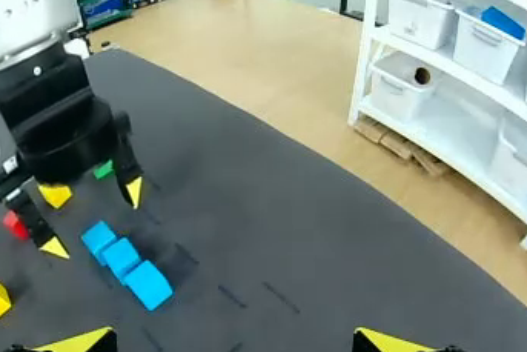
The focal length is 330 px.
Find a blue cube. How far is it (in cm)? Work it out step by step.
Location: (146, 280)
Opposite edges: (135, 269), (162, 301)
Apparent size = √((162 - 135)² + (301 - 269)²) = 42 px
Physical size ≈ 3.8 cm
Depth = focal length × physical size / apparent size = 330 × 3.8 / 42 = 29.9 cm
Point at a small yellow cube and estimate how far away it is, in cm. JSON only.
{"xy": [57, 195], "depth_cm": 37.2}
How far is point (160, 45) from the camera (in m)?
2.321
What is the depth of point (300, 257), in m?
0.324
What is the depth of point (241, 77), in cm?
190.5
